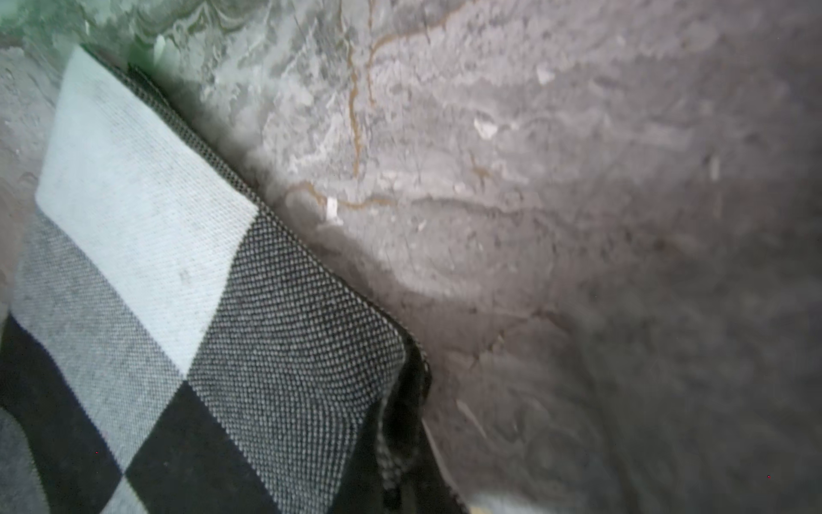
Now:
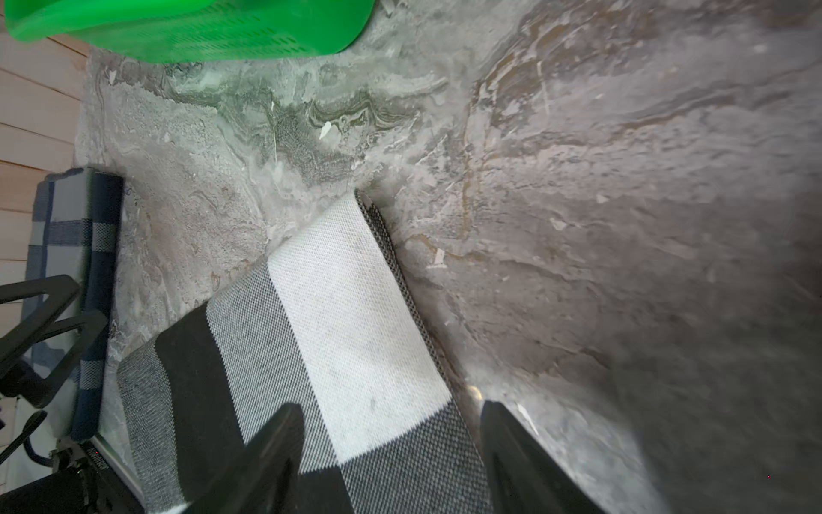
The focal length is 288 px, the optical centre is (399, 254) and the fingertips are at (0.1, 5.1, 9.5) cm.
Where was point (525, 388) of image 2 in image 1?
[464, 377]
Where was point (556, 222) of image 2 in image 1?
[482, 127]
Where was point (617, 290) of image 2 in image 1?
[578, 215]
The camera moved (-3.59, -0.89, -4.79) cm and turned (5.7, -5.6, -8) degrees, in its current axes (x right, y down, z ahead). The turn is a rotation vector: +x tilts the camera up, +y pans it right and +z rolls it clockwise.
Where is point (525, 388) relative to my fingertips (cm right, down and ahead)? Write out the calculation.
Same point in image 1: (464, 377)
Lens distortion: small
Corrected for the turn = (464, 377) rotated by (-5.7, 5.6, 8) degrees = (477, 427)
Parallax in x = 477 - 525 = -48 px
Pixels from centre = 477 - 399 = 78 px
Depth = (focal length * move right - pixels from centre * move ahead) / parallax = (288 * (-3.59) - 78 * (-4.79)) / (-48) = (-1033.92 - (-373.62)) / (-48) = -660.3 / (-48) = 13.8 cm
Right of the camera ~ 6.1 cm
Down from the camera ~ 6.0 cm
Offset = (right, down, depth) - fingertips = (6.1, 6.0, 13.8) - (0.1, 5.1, 9.5) = (6.0, 0.9, 4.3) cm
Between the fingers? no
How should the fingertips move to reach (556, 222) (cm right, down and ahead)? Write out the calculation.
Same point in image 1: (482, 127)
Lens distortion: small
Corrected for the turn = (482, 127) rotated by (-5.7, 5.6, 8) degrees = (525, 170)
Parallax in y = 170 - 222 = -52 px
Pixels from centre = 170 - 254 = -84 px
Depth = (focal length * move down - pixels from centre * move ahead) / parallax = (288 * (-0.89) - (-84) * (-4.79)) / (-52) = (-256.32 - 402.36) / (-52) = -658.68 / (-52) = 12.7 cm
Right of the camera = (x - centre x) * depth / focal length = (556 - 399) * 12.7 / 288 = 6.9 cm
Down from the camera = (y - centre y) * depth / focal length = (222 - 254) * 12.7 / 288 = -1.4 cm
Offset = (right, down, depth) - fingertips = (6.9, -1.4, 12.7) - (0.1, 5.1, 9.5) = (6.8, -6.5, 3.2) cm
Between the fingers? no
